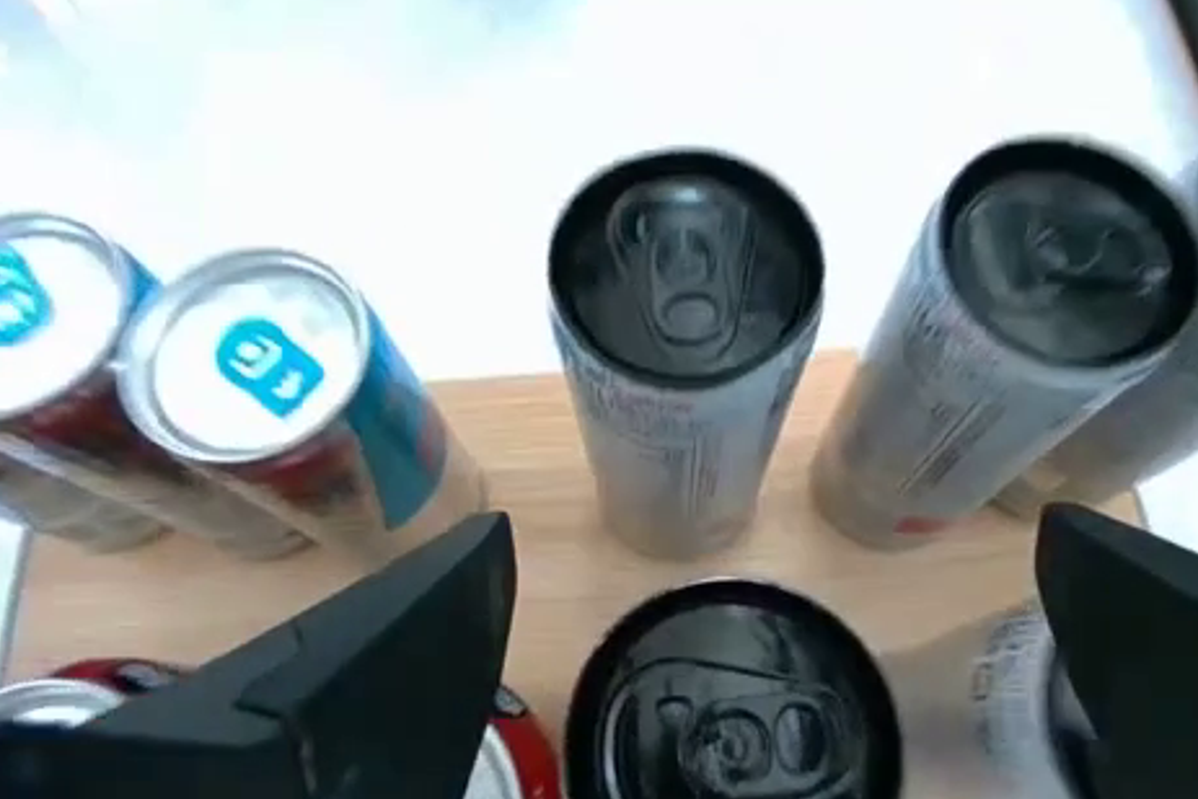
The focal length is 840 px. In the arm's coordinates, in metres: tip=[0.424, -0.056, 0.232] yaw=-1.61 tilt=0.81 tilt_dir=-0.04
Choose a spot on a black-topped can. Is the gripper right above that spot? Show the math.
Black-topped can: pixel (736, 727)
Spot straight below the gripper: (749, 628)
Offset right in the picture ≈ -0.003 m
Offset up in the picture ≈ -0.017 m
Picture right, in the arm's axes = (cos(yaw), sin(yaw)) = (cos(-1.61), sin(-1.61)) = (-0.039, -0.999)
Picture up, in the arm's axes = (-sin(yaw), cos(yaw)) = (0.999, -0.039)
Move = offset right × picture right + offset up × picture up = -0.003 × (-0.039, -0.999) + (-0.017) × (0.999, -0.039) = (-0.017, 0.004) m
Target = tip + move = (0.424, -0.056) + (-0.017, 0.004) = (0.407, -0.052) m
Length of the move = √((-0.017)² + 0.004²) = 0.017 m
Lined up (within 0.02 m)? 0.017 < 0.02, so yes
